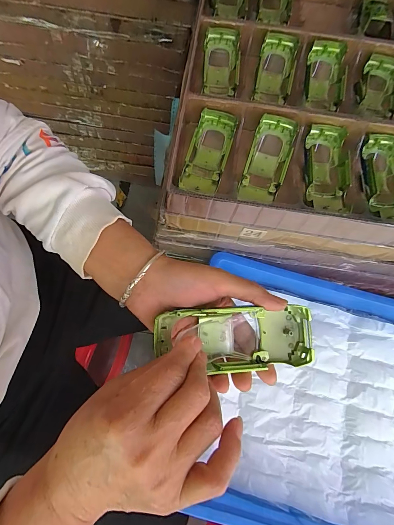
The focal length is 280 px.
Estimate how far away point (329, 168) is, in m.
0.374
